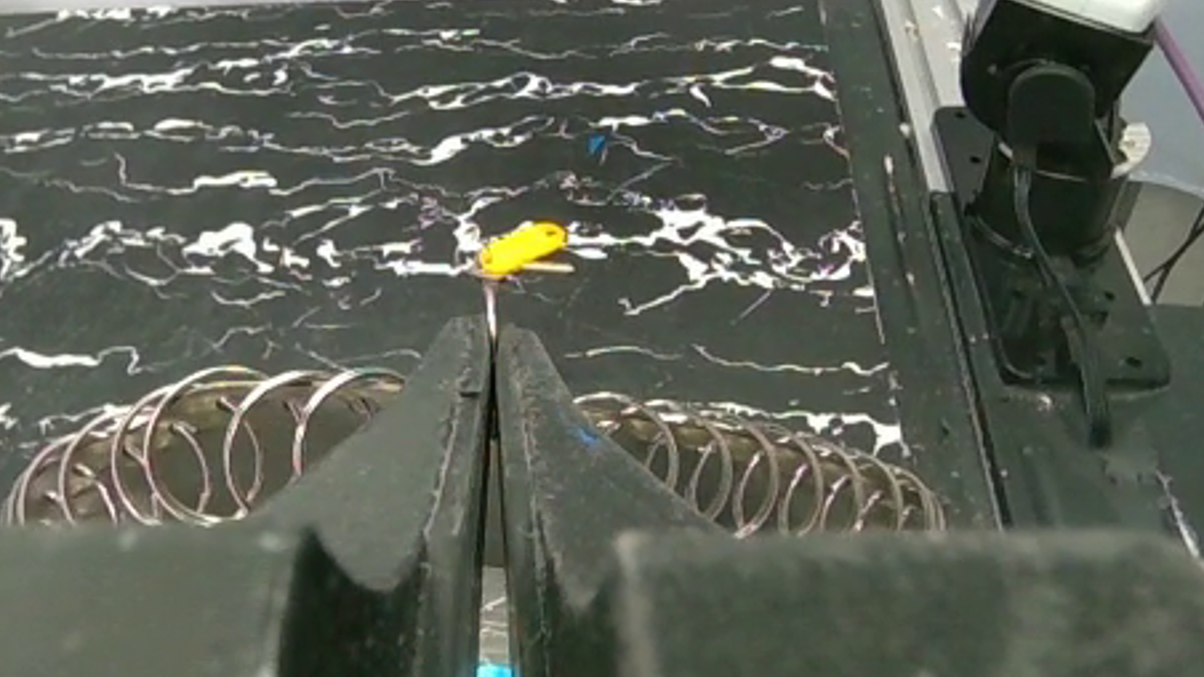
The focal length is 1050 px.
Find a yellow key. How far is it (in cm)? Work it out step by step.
Position in the image: (528, 243)
Opposite edges: (480, 269), (563, 227)
Apparent size = sqrt((563 - 480)^2 + (269 - 227)^2) = 93 px
True size ≈ 5.2 cm
Distance from the camera = focal length * true size / apparent size = 1050 * 5.2 / 93 = 58.7 cm
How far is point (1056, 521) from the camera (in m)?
0.417
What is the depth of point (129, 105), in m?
0.706
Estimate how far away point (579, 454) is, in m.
0.093
